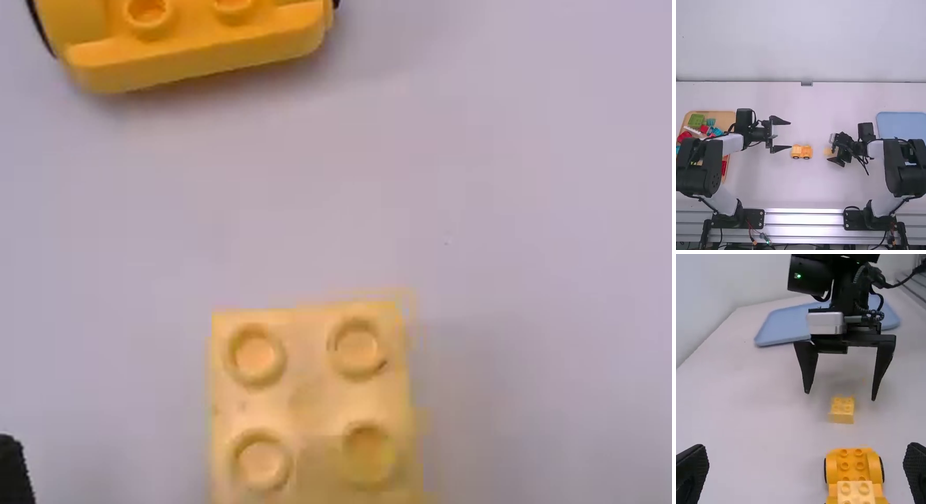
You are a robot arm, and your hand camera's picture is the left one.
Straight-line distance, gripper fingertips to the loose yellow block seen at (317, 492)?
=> Something like 1.0 centimetres.
